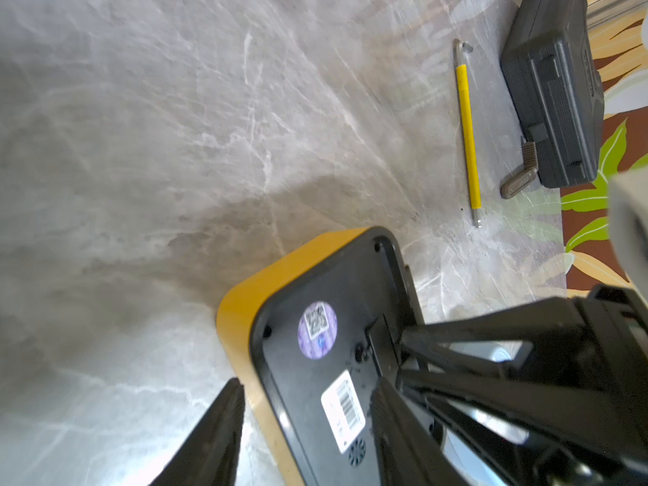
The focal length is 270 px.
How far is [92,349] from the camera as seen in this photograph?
10.1cm

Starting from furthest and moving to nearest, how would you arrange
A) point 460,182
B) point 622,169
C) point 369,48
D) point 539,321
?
point 622,169 → point 460,182 → point 369,48 → point 539,321

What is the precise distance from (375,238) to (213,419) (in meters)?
0.106

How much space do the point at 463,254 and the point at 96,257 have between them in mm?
305

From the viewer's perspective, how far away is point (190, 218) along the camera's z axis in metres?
0.125

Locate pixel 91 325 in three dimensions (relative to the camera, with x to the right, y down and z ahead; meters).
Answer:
(-0.090, 0.030, 0.101)

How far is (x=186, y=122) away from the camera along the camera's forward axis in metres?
0.125

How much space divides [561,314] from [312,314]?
117mm

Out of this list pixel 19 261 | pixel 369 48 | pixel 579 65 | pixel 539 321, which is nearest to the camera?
pixel 19 261

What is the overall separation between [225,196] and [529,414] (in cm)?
15.4

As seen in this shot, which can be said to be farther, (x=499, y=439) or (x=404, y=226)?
(x=404, y=226)

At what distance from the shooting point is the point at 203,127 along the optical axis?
0.130 metres

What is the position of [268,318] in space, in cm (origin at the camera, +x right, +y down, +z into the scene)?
(-2.2, 2.8, 10.7)

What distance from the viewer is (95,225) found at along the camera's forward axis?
10.2 centimetres

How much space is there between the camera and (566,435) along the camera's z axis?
10.3cm

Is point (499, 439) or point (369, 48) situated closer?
point (499, 439)

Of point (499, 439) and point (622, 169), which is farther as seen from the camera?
point (622, 169)

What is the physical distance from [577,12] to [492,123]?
0.618 feet

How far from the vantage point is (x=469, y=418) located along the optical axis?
0.141 meters

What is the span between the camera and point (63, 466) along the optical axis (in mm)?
95

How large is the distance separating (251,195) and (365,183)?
93 millimetres

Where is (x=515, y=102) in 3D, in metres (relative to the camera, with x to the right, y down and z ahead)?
(0.267, -0.185, 0.403)

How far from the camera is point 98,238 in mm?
103
